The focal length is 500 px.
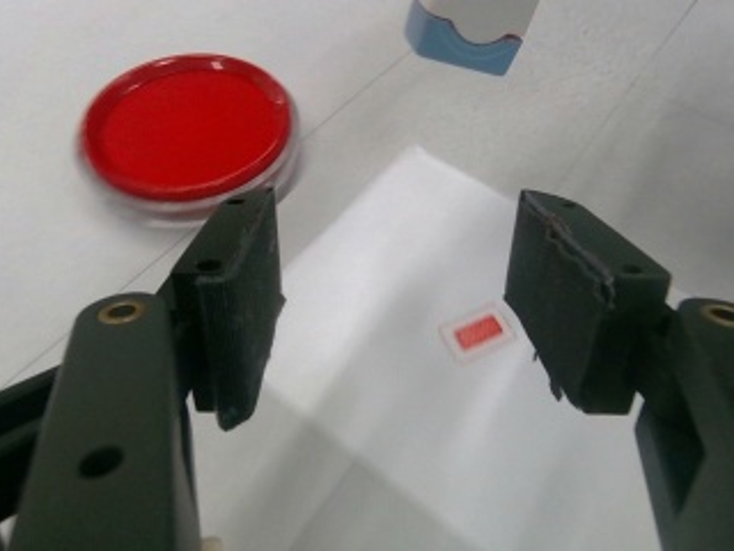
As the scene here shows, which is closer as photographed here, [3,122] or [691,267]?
[691,267]

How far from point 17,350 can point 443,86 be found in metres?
0.190

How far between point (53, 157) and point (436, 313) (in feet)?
0.513

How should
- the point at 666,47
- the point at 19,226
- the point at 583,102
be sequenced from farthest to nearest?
the point at 666,47, the point at 583,102, the point at 19,226

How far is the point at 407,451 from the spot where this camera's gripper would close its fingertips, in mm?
61

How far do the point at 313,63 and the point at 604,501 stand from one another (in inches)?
8.01

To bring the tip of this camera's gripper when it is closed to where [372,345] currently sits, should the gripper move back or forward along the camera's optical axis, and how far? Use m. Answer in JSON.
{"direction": "forward", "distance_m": 0.046}

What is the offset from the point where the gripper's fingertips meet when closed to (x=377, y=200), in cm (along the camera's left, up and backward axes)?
(0.0, 2.3, -7.6)

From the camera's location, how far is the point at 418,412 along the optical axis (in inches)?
5.61

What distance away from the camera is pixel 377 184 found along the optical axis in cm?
18.9

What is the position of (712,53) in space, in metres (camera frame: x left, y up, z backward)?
(-0.171, 0.110, -0.246)

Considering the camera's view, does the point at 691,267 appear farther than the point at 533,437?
Yes

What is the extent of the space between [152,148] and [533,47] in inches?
7.17

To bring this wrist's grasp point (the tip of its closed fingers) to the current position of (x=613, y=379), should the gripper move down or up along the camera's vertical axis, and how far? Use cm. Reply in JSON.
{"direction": "down", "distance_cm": 2.2}

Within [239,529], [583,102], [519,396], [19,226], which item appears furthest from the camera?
[583,102]

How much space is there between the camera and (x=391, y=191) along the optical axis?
0.614 feet

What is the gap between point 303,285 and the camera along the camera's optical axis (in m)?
0.163

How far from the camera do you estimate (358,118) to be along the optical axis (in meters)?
0.208

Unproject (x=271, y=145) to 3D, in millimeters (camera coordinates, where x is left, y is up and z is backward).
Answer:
(34, 46, -178)

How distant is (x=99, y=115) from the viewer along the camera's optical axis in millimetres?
181

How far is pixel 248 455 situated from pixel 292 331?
1.51 inches

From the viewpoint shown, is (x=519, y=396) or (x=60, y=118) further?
(x=60, y=118)

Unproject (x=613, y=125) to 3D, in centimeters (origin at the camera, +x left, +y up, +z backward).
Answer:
(-10.6, 6.4, -21.3)

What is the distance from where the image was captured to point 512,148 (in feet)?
0.666

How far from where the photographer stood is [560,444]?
14.0cm

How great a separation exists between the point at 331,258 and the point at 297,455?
6.5cm

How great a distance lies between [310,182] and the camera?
188 mm
